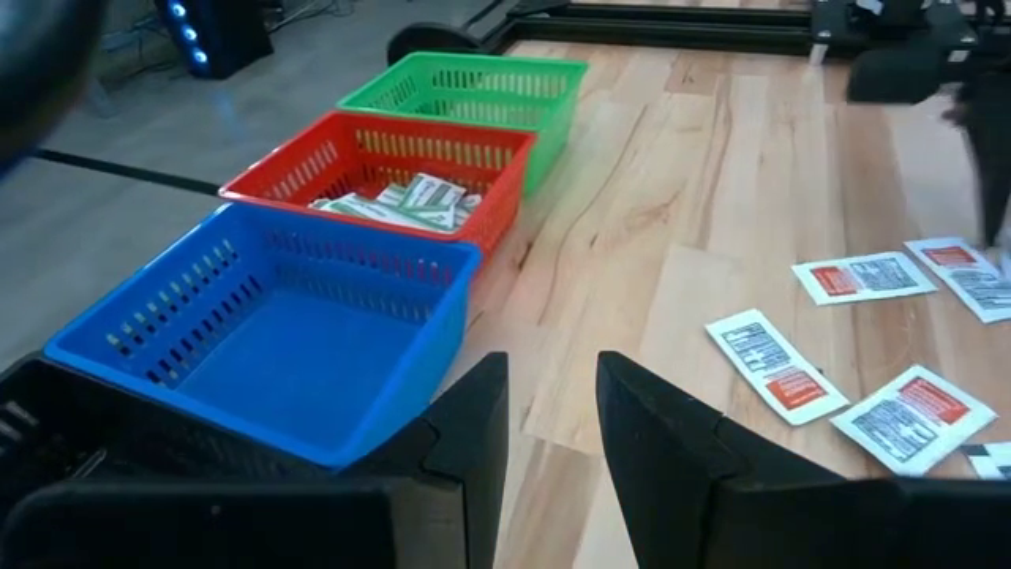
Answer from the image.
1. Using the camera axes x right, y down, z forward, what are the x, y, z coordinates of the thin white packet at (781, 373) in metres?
[0.126, 0.039, 0.235]
